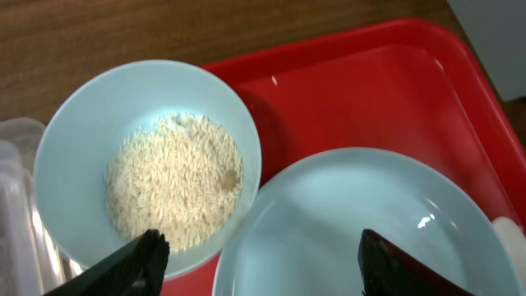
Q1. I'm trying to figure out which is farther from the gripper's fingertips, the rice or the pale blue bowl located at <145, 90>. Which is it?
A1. The pale blue bowl.

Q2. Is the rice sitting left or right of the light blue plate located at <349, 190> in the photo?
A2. Left.

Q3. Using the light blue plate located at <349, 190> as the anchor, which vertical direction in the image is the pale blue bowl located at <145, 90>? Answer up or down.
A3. Up.

